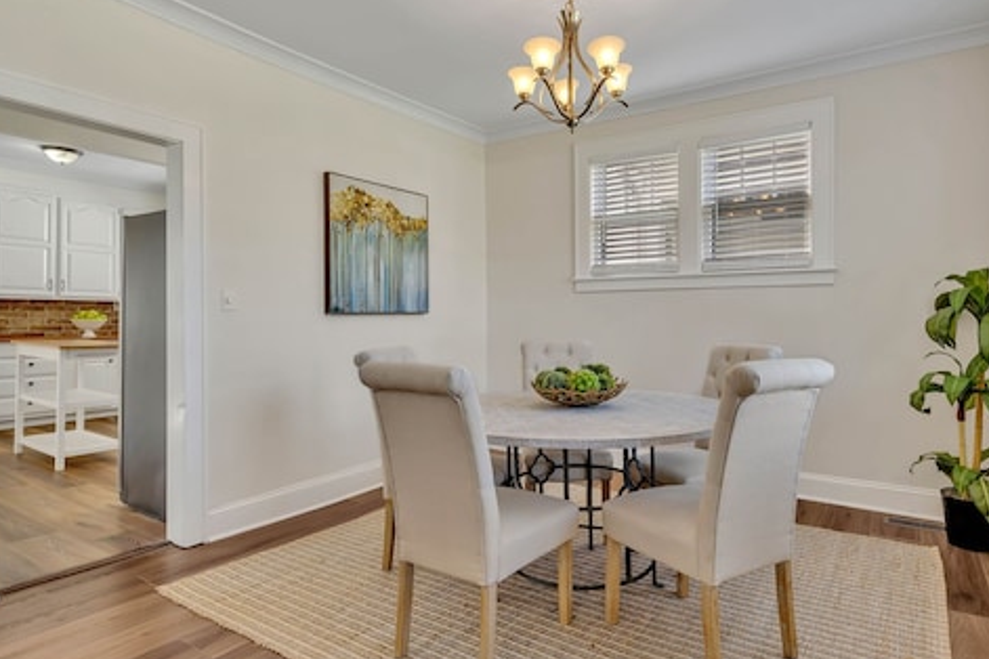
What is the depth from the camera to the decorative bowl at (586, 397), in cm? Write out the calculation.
Edges: (534, 391), (626, 384)
True size across the view ≈ 36.7 cm
Size in pixels = √((626 − 534)² + (391 − 384)²) = 92 px
Focal length ≈ 610 px
Depth = focal length × true size ÷ size in pixels = 610 × 36.7 ÷ 92 = 243.3 cm
